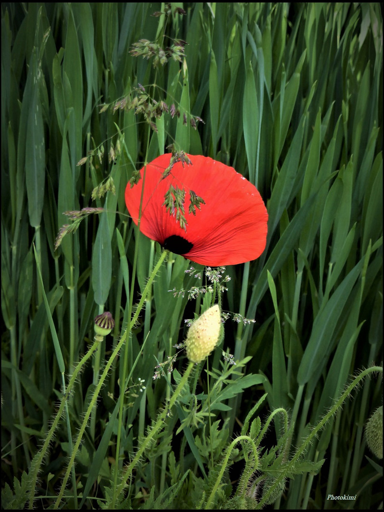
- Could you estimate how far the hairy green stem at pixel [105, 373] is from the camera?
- 27.1 cm
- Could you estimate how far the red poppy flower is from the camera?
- 29.6 cm
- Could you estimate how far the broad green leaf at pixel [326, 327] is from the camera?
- 31.6 cm
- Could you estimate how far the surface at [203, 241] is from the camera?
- 29.5 cm
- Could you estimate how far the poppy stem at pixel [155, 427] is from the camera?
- 26.8 cm
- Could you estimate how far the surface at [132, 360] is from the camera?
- 30.5 cm
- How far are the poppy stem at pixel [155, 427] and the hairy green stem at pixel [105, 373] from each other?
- 2.9 cm
